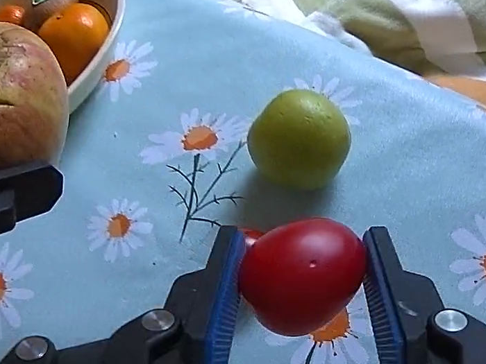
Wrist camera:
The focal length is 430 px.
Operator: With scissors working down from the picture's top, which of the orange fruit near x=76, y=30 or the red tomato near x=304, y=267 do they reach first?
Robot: The orange fruit.
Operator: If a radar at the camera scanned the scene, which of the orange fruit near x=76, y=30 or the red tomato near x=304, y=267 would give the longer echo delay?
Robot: The orange fruit.
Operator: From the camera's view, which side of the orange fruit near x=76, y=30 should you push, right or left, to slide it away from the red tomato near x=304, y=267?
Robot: Right.
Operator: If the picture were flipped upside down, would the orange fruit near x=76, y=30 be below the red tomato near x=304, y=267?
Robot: Yes.
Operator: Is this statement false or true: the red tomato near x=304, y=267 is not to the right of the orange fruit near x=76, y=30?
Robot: False.
